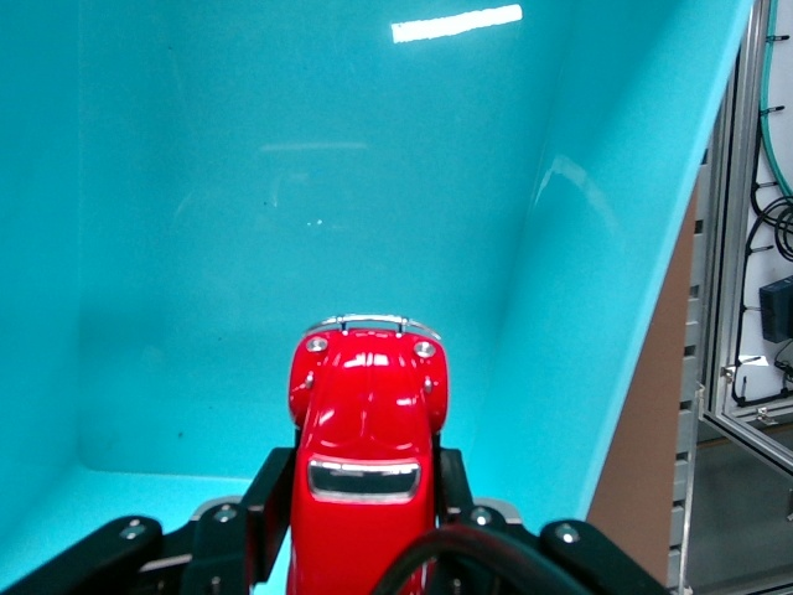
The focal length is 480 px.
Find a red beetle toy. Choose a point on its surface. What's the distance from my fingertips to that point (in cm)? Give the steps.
Where the fingertips would meet: at (368, 474), depth ≈ 16.4 cm
Red beetle toy: at (369, 374), depth ≈ 13.2 cm
Forward = object depth - fingertip depth = 13.2 - 16.4 = -3.2 cm
Right of the fingertips ≈ 0.3 cm
Down from the fingertips ≈ -3.9 cm
Straight-line distance = sqrt(forward^2 + right^2 + down^2) = sqrt((-3.2)^2 + 0.3^2 + (-3.9)^2) = 5.1 cm
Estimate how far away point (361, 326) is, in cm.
16.4
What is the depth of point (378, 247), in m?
0.245
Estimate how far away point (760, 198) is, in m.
0.500
